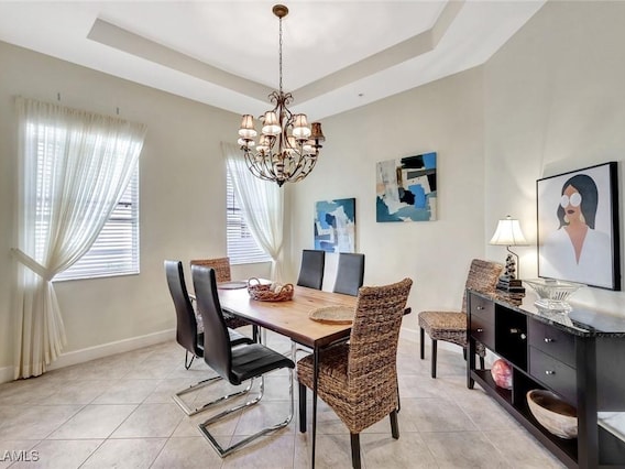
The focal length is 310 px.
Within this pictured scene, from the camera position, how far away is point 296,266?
17.1 feet

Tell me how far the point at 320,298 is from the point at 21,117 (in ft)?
10.2

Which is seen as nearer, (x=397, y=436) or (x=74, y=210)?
(x=397, y=436)

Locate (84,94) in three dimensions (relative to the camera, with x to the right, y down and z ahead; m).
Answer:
(-2.33, -1.43, 3.17)

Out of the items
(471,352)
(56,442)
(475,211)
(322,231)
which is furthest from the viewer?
(322,231)

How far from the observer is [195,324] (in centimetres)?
228

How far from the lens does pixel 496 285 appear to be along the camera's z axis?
2.59m

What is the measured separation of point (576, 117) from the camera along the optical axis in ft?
7.18

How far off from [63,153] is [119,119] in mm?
668

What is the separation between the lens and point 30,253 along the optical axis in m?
2.81

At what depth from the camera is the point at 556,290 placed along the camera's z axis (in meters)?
1.89

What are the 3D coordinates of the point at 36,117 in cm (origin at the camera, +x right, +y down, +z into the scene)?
(-252, -107, 284)

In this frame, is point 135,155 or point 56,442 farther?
point 135,155

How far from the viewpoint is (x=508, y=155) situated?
9.40 feet

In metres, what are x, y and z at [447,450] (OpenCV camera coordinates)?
(0.84, 1.35, 1.93)

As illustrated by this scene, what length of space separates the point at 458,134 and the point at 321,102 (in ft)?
5.85

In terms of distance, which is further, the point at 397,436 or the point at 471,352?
the point at 471,352

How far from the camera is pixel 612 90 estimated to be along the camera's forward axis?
1.92 meters

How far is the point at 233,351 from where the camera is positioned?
230 centimetres

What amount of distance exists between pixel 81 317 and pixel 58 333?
24 centimetres

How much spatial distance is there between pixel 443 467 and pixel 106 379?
283 cm

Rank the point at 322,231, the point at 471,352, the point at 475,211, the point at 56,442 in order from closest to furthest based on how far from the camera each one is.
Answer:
the point at 56,442
the point at 471,352
the point at 475,211
the point at 322,231

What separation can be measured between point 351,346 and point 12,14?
354 cm
